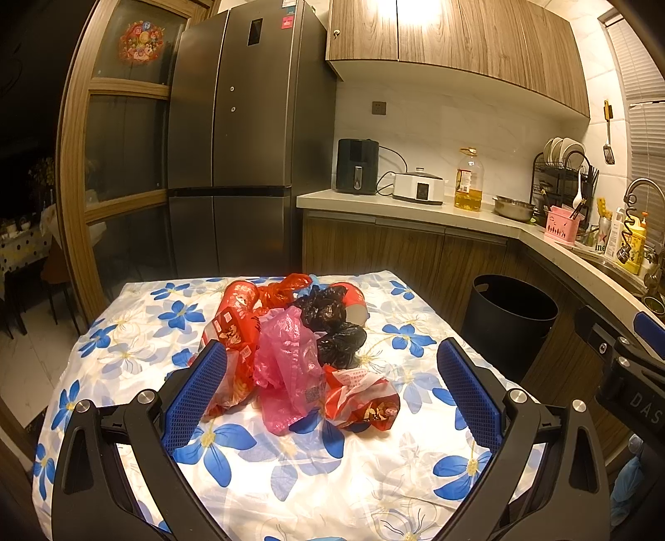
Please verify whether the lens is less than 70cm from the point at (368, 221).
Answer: No.
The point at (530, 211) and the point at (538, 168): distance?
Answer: 37.5cm.
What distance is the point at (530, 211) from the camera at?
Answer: 106.1cm.
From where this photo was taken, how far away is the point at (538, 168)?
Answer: 111.3cm.
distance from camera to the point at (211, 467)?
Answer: 18.3cm.
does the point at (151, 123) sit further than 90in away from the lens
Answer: No.
